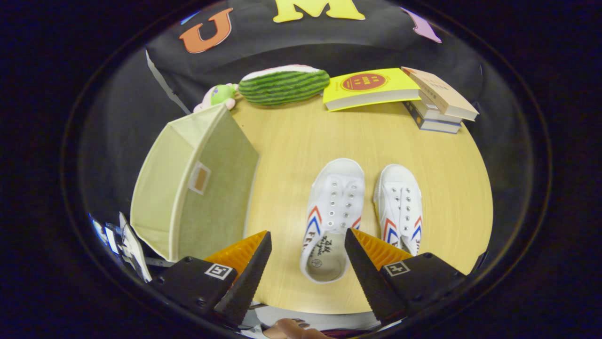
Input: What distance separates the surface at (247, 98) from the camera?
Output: Depth: 16.7 in.
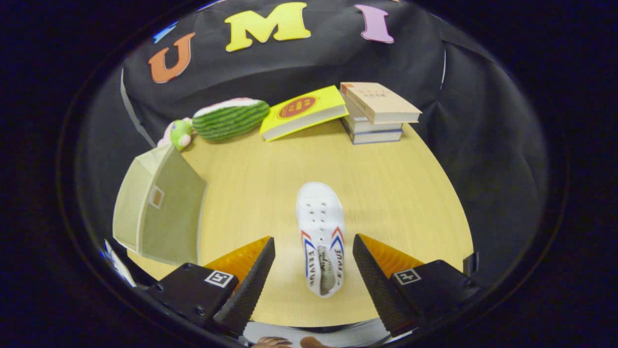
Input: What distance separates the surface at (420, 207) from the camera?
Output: Depth: 11.7 in.
